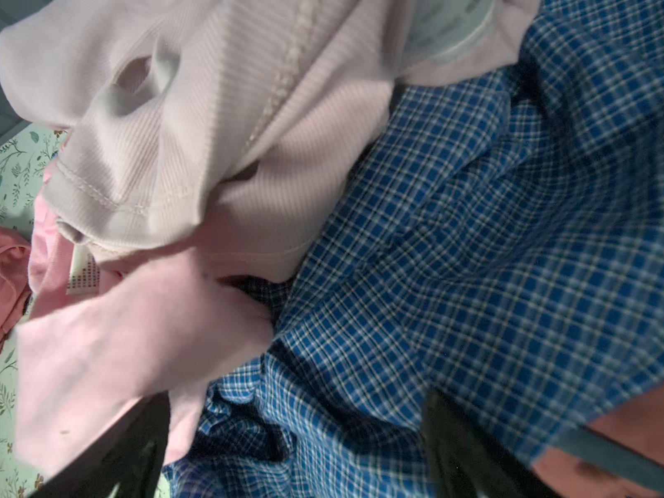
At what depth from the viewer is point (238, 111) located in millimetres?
61

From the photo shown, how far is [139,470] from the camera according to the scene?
0.073 metres

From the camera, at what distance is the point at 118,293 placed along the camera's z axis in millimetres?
76

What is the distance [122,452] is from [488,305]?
0.116m

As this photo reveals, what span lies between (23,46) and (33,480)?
39.7 cm

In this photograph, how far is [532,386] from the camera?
0.096 metres

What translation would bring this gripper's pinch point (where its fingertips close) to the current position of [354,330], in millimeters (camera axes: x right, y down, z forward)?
(22, -14, 35)

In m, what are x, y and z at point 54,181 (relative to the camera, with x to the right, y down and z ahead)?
(-0.121, -0.028, 0.107)

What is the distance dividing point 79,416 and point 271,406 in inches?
3.16

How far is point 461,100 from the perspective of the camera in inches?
4.69

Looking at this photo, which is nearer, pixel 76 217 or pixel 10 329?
pixel 76 217

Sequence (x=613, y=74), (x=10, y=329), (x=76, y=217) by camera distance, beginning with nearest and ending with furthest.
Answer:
(x=76, y=217), (x=613, y=74), (x=10, y=329)

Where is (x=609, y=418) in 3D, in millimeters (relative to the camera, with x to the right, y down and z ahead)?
(94, 54, 110)

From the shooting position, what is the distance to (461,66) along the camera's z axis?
0.115 meters

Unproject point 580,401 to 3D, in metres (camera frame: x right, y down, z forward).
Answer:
(0.075, 0.043, 0.096)

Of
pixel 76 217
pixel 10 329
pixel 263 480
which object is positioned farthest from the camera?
pixel 10 329

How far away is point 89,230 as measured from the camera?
103 mm

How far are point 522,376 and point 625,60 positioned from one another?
0.122m

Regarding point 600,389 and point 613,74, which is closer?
point 600,389

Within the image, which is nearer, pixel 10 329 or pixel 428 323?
pixel 428 323

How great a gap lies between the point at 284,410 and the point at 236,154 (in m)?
0.111

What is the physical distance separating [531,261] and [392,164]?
5.8 centimetres

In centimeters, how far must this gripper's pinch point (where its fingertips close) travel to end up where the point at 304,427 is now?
3.5

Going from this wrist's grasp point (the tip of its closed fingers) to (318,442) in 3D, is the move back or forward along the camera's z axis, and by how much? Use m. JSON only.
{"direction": "forward", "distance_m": 0.025}

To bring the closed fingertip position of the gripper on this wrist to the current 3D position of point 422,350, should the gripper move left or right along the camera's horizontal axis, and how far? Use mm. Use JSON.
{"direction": "right", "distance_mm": 46}

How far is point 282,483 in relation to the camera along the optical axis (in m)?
0.157

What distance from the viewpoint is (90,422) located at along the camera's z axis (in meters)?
0.080
